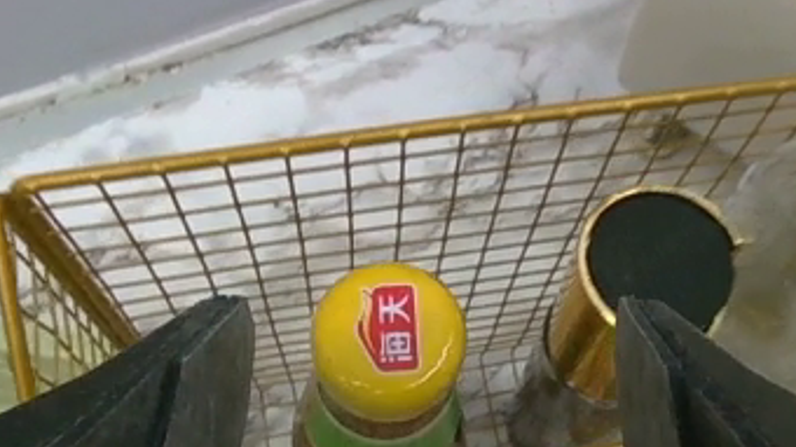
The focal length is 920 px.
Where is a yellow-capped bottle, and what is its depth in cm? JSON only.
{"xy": [380, 410], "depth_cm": 19.2}
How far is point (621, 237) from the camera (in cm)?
23.1
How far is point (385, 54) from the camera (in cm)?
49.5
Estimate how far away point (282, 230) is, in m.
0.446
